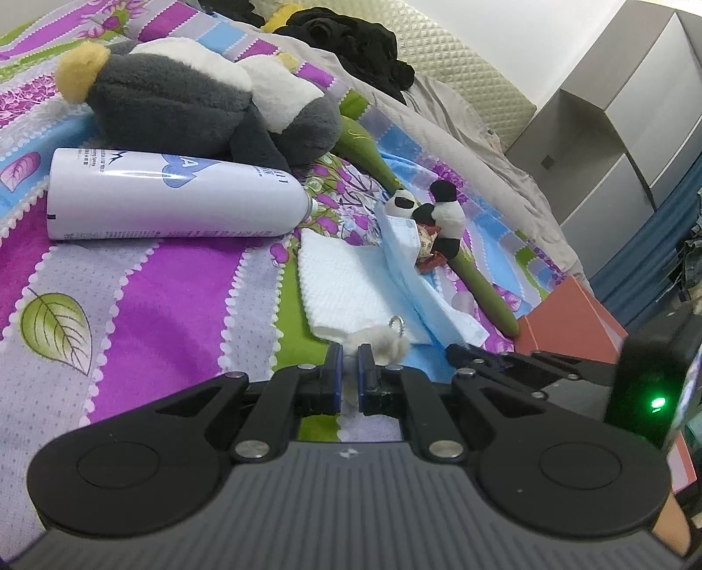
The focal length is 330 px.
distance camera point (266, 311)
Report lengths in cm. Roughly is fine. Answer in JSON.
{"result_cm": 22}

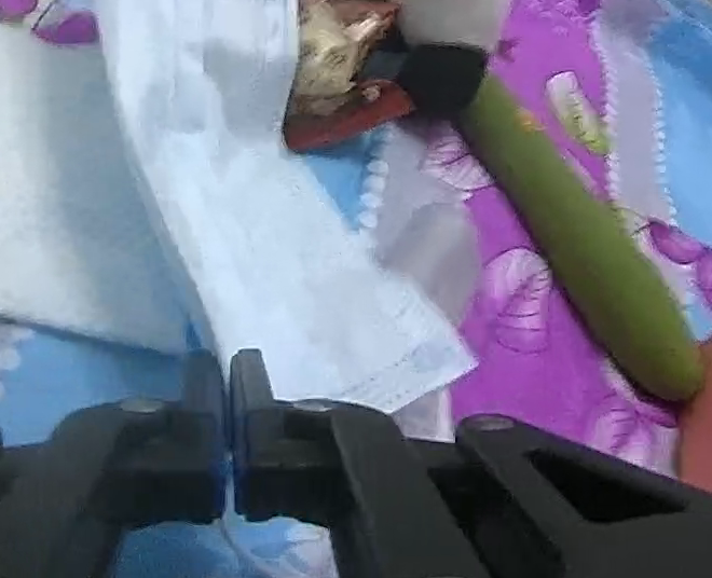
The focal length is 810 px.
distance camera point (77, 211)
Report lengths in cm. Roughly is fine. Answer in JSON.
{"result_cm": 20}

